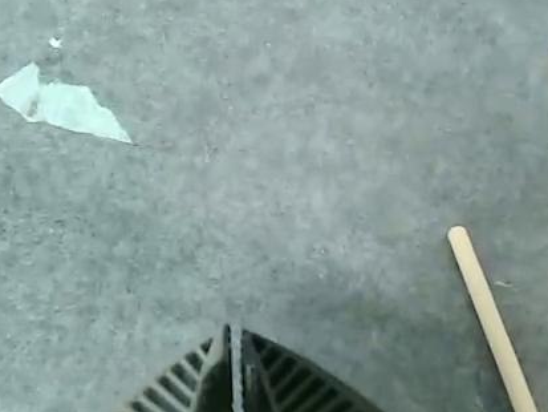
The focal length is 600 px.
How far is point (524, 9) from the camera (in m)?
0.172
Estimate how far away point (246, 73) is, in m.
0.167
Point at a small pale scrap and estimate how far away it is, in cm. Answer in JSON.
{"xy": [64, 106], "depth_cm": 16.2}
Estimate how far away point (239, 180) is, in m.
0.162
